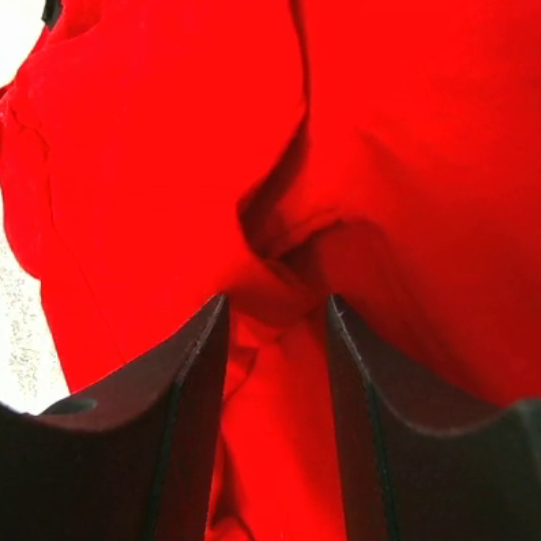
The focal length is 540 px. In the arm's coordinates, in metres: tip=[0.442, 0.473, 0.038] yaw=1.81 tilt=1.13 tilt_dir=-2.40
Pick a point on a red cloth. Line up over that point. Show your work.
Red cloth: pixel (285, 106)
Where the gripper would land: (287, 304)
Offset right in the picture ≈ 0.002 m
Offset up in the picture ≈ 0.055 m
Picture right, in the arm's axes = (cos(yaw), sin(yaw)) = (cos(1.81), sin(1.81)) = (-0.237, 0.972)
Picture up, in the arm's axes = (-sin(yaw), cos(yaw)) = (-0.972, -0.237)
Move = offset right * picture right + offset up * picture up = 0.002 * (-0.237, 0.972) + 0.055 * (-0.972, -0.237) = (-0.054, -0.011) m
Goal = tip + move = (0.442, 0.473) + (-0.054, -0.011) = (0.388, 0.462) m
Length of the move = sqrt((-0.054)^2 + (-0.011)^2) = 0.055 m
Lined up to begin with (within 0.02 m)? 0.055 >= 0.02, so no
